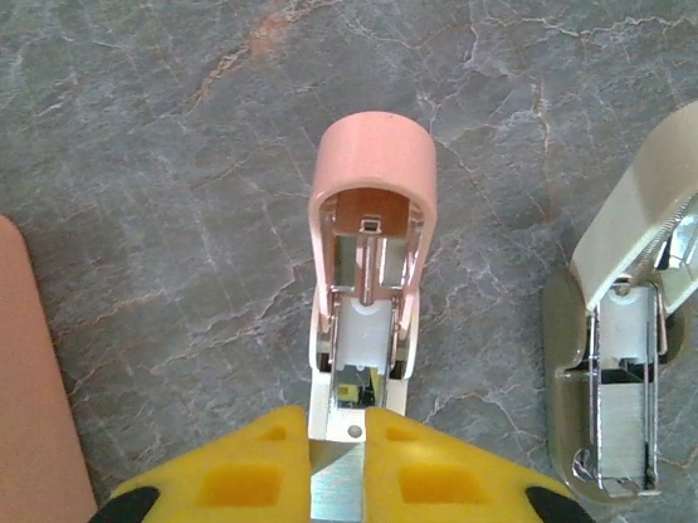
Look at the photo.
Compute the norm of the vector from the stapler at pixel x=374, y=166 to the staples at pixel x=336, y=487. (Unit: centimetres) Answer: ~9.7 cm
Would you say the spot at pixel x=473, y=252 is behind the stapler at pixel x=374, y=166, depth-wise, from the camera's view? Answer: yes
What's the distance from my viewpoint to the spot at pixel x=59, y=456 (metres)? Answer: ~0.136 m
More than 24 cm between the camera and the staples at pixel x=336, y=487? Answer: no
